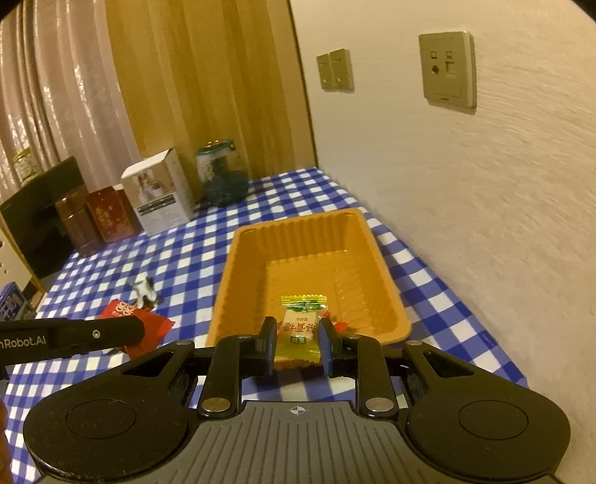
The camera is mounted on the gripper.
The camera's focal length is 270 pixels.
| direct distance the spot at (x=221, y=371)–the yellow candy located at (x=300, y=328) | 3 inches |
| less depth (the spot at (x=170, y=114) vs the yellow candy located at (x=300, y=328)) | The yellow candy located at (x=300, y=328) |
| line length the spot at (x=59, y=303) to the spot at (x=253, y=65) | 31 inches |
